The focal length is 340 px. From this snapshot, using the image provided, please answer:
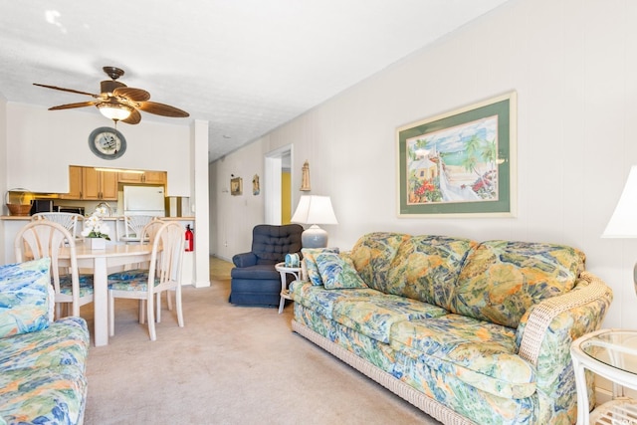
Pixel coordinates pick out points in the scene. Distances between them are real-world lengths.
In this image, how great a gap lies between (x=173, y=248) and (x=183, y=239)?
0.12m

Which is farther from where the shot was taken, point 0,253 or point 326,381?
point 0,253

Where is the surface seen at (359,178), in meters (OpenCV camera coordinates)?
(0.45, -0.37, 3.79)

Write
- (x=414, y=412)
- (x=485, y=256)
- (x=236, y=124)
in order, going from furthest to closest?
(x=236, y=124) > (x=485, y=256) > (x=414, y=412)

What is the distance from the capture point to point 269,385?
6.98 ft

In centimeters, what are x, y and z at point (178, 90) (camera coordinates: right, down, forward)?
(-161, -141, 395)

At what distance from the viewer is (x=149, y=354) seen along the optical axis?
263 cm

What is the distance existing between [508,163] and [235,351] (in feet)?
7.96

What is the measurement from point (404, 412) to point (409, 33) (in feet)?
8.85

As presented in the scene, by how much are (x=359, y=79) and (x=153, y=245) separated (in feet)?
8.68

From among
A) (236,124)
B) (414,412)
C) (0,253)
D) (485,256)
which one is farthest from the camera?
(236,124)

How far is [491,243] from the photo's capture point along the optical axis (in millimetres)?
2246

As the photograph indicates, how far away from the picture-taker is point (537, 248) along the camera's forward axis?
2.00m

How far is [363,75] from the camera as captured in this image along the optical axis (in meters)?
3.60

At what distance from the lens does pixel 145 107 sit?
3.41 meters

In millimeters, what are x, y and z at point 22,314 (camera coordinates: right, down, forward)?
(-1441, 494, 1672)

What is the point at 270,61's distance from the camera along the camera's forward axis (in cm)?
325

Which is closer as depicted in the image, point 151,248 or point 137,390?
point 137,390

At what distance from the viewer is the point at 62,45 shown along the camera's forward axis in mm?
2912

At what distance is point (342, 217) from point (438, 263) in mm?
1781

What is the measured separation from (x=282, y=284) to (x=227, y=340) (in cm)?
97

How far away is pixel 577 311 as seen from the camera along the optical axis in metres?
1.49

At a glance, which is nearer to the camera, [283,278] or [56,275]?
[56,275]
